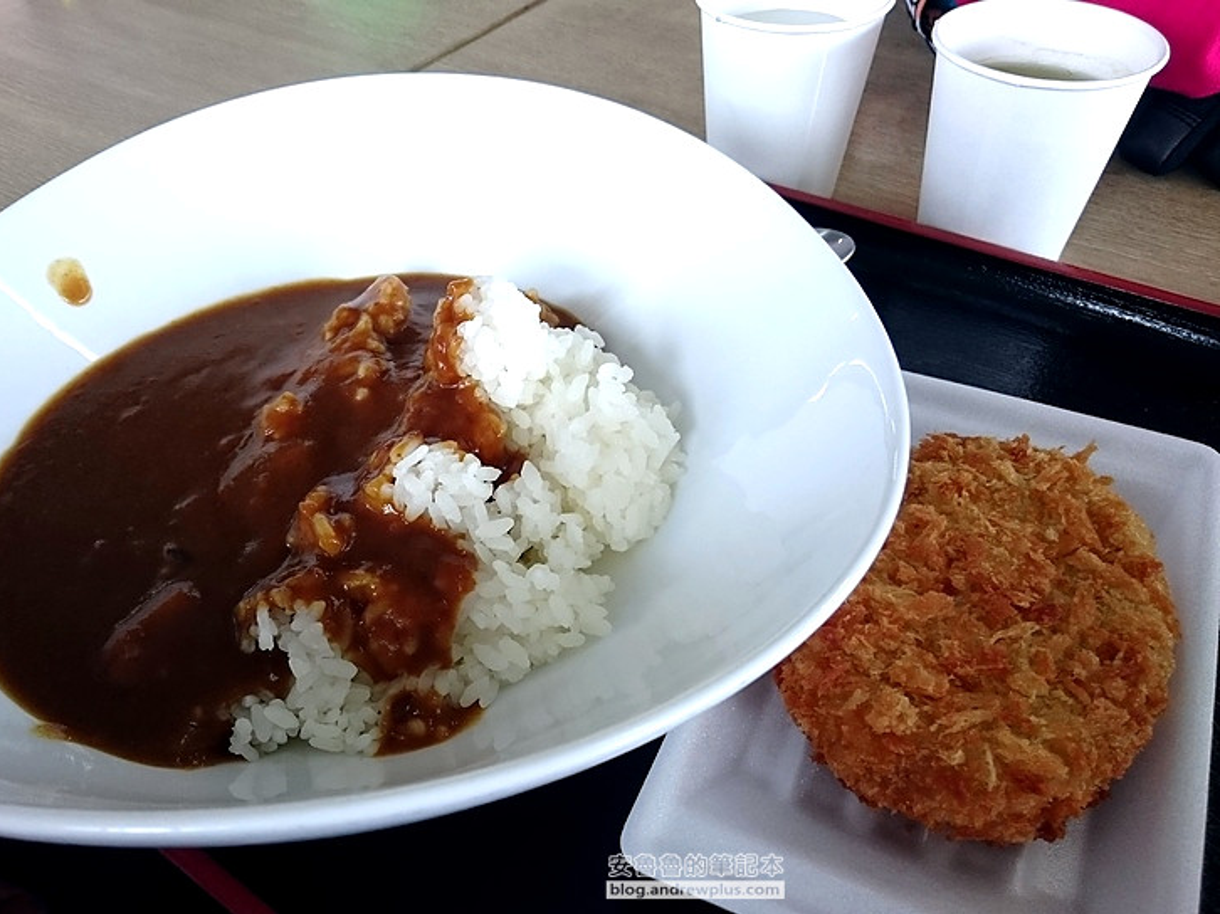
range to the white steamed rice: 31.0 centimeters
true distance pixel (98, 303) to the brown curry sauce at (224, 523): 9.0 centimeters
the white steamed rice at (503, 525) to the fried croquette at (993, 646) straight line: 11.1 centimeters
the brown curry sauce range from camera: 31.3 centimeters
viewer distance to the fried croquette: 29.6 centimeters
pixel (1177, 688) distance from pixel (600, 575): 12.7 centimeters
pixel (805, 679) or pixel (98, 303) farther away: pixel (98, 303)
